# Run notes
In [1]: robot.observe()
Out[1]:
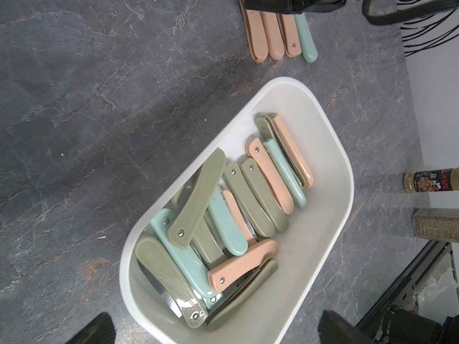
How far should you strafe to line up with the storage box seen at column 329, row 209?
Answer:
About 13.9 centimetres right.
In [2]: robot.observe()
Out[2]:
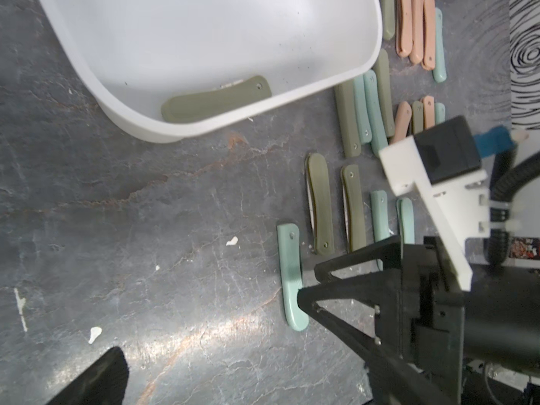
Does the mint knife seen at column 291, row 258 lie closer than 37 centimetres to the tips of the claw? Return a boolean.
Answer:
True
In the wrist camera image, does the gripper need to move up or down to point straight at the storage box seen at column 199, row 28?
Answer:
Up, in the image.
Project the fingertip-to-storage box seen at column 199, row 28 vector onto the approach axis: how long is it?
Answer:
The storage box seen at column 199, row 28: 18.9 centimetres.
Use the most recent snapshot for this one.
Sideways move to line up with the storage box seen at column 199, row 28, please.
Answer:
Close to 3.7 centimetres left.
